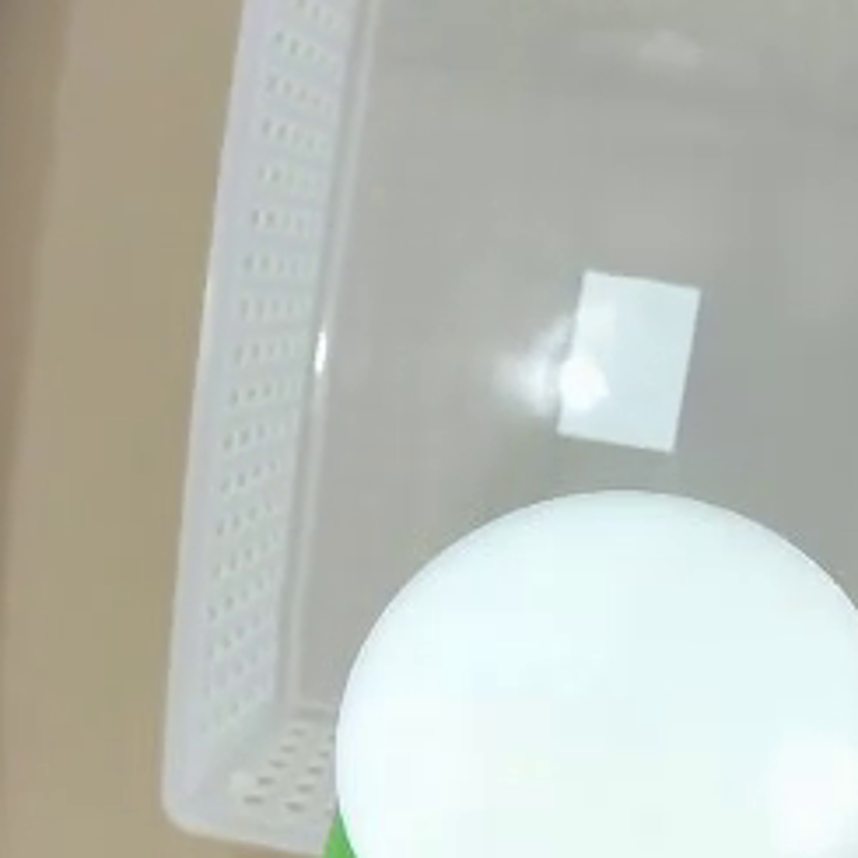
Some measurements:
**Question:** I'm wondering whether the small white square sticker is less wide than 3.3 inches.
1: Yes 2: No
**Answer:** 1

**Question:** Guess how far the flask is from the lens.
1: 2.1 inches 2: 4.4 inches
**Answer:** 2

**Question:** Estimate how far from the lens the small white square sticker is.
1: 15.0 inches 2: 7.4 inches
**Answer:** 1

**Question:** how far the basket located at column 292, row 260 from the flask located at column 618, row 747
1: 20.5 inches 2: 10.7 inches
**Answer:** 2

